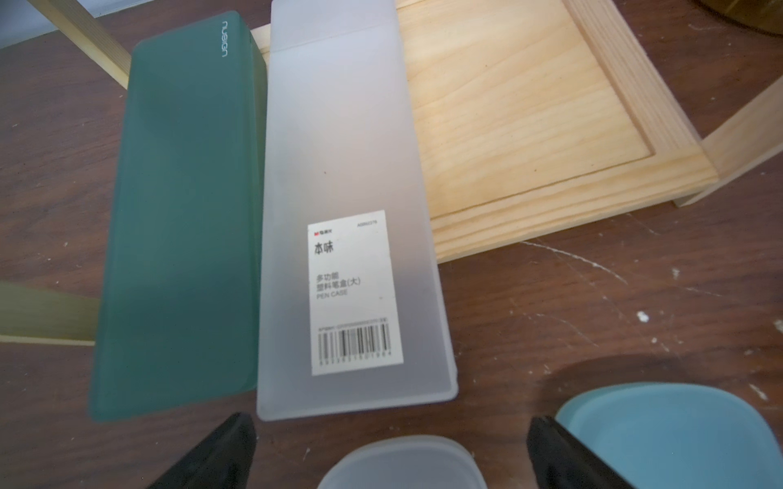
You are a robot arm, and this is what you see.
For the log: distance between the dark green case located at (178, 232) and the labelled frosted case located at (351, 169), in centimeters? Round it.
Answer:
8
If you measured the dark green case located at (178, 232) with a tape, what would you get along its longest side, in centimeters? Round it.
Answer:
20
